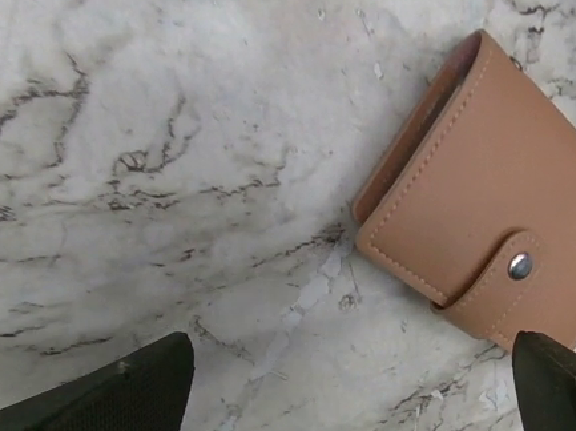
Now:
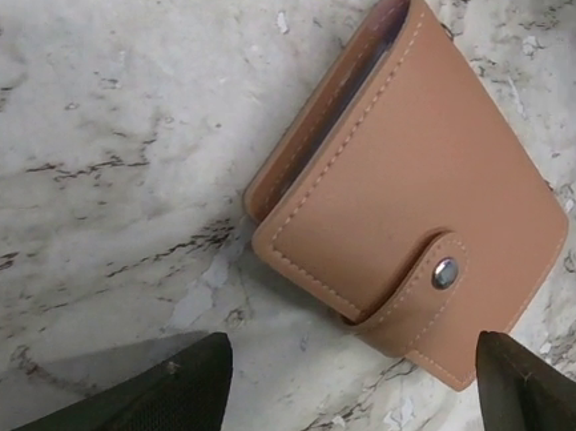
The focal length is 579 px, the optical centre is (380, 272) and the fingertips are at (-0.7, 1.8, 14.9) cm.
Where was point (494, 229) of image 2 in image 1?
[570, 228]
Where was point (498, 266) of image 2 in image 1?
out of view
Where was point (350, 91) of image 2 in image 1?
[433, 118]
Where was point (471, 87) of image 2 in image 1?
[540, 107]
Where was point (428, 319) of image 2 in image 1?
[507, 307]
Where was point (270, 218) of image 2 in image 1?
[368, 222]
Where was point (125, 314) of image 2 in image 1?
[265, 295]
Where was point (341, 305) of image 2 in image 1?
[430, 292]
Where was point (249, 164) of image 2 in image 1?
[355, 180]
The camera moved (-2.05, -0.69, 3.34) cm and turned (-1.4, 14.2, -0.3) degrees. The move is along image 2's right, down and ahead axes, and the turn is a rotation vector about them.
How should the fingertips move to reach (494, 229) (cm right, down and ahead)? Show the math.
In image 1: (570, 228)
Lens distortion: small
With the camera's turn undone = (570, 228) rotated by (1.4, -14.2, 0.3) degrees = (421, 217)
Disparity in x = 421 − 494 = -73 px
Pixels from centre = 421 − 380 = 41 px
Depth = (focal length × move right − pixels from centre × move ahead) / disparity = (579 × (-2.05) − 41 × 3.34) / (-73) = (-1186.95 − 136.94) / (-73) = -1323.89 / (-73) = 18.1 cm
Right of the camera = (x − centre x) × depth / focal length = (494 − 380) × 18.1 / 579 = 3.6 cm
Down from the camera = (y − centre y) × depth / focal length = (229 − 272) × 18.1 / 579 = -1.3 cm
From the fingertips = (right, down, depth) − fingertips = (3.6, -1.3, 18.1) − (-0.7, 1.8, 14.9) = (4.3, -3.1, 3.2) cm
Would closing now pinch that exact spot? no
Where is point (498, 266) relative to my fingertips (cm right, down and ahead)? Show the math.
In image 1: out of view, so can't triangulate
Depth ≈ 18.7 cm
Right of the camera = (x − centre x) × depth / focal length = (498 − 380) × 18.7 / 579 = 3.8 cm
Down from the camera = (y − centre y) × depth / focal length = (266 − 272) × 18.7 / 579 = -0.2 cm
From the fingertips = (right, down, depth) − fingertips = (3.8, -0.2, 18.7) − (-0.7, 1.8, 14.9) = (4.5, -2.0, 3.8) cm
Would closing now pinch that exact spot? no
